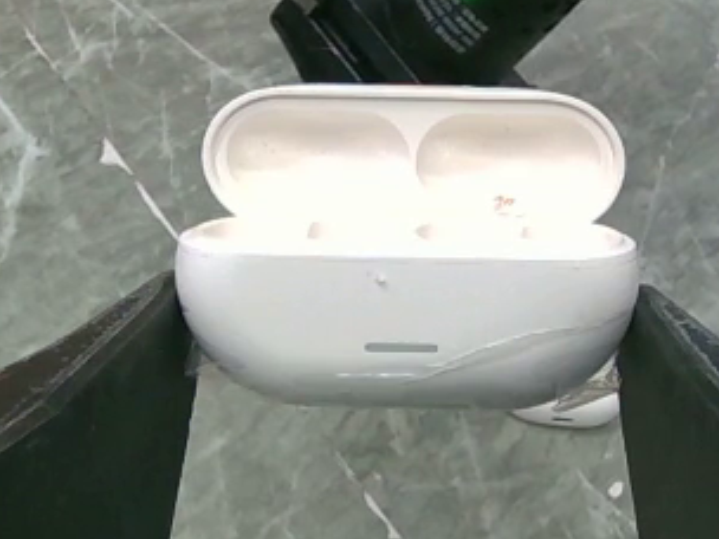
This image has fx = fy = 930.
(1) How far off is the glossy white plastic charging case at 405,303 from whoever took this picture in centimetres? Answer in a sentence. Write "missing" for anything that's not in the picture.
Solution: From where the picture was taken, the glossy white plastic charging case at 405,303 is about 12.8 cm away.
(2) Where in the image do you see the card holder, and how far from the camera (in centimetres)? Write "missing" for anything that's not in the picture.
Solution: missing
